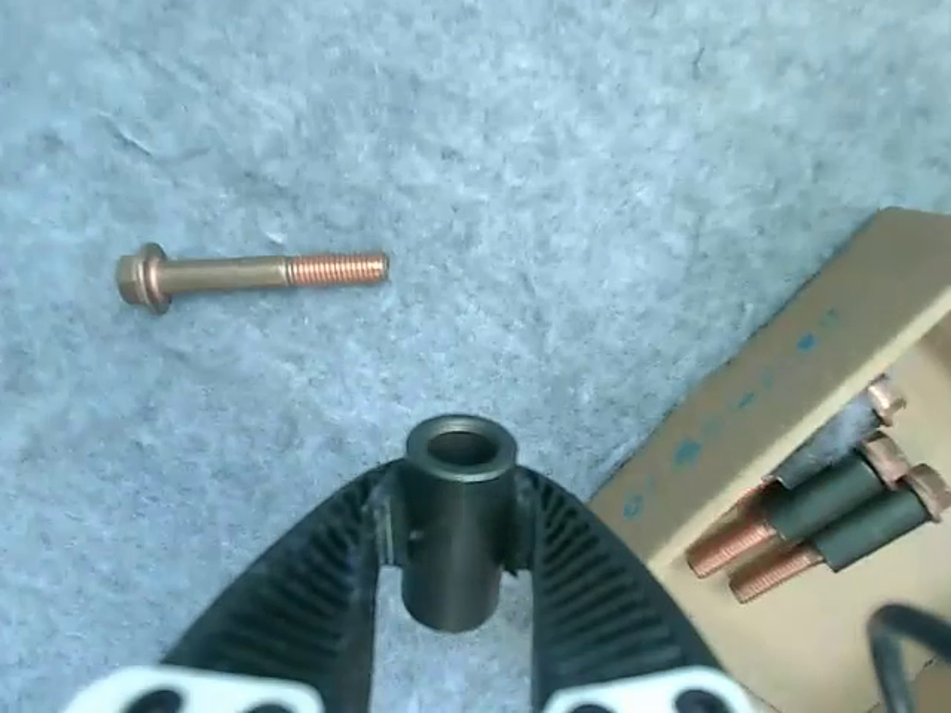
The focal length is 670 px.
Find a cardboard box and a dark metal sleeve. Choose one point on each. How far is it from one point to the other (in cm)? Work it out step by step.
Cardboard box: at (872, 315), depth ~ 16.9 cm
Dark metal sleeve: at (800, 511), depth ~ 21.2 cm
Gap across the image ~ 5.9 cm
Depth gap = 21.2 - 16.9 = 4.3 cm
Total distance = sqrt(gap across the image**2 + depth gap**2) = sqrt(5.9**2 + 4.3**2) = 7.3 cm
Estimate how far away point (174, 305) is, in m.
0.205
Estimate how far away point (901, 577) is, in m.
0.238
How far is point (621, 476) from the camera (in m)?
0.220
